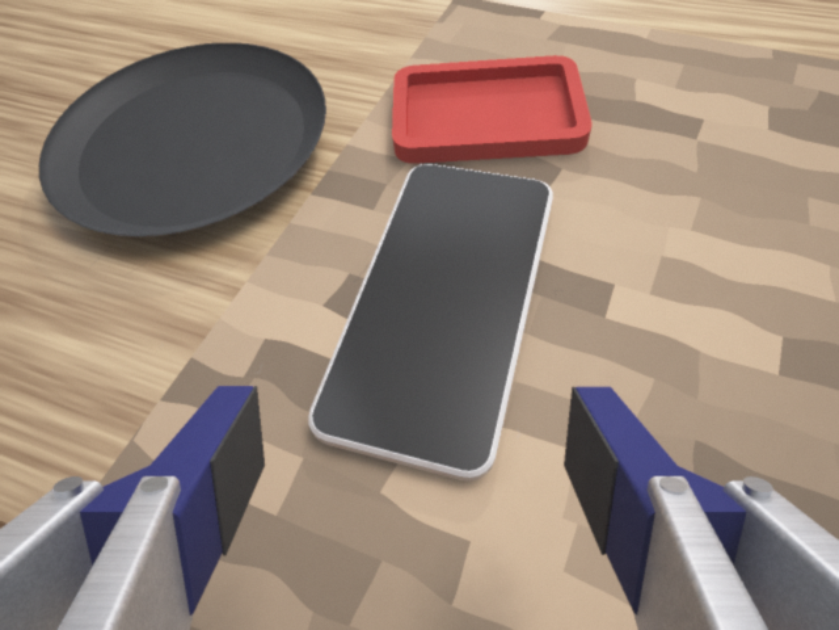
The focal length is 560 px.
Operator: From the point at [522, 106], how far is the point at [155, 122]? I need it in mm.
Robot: 224
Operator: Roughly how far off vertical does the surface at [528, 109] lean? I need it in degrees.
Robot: 90
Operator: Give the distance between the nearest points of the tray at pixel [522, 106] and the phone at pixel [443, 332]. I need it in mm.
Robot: 8
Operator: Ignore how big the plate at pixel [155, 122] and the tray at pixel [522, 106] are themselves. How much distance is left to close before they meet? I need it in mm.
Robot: 38
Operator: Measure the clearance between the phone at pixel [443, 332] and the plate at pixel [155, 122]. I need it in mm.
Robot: 54
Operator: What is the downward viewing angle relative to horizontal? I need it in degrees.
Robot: 57
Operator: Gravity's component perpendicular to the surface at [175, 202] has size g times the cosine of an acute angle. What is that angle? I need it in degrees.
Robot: 0
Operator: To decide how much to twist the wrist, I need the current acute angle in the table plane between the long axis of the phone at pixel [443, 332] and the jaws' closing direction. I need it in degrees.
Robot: 74
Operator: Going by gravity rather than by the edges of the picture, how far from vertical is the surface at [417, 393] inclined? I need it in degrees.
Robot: 90
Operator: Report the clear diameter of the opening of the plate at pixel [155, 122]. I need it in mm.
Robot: 164
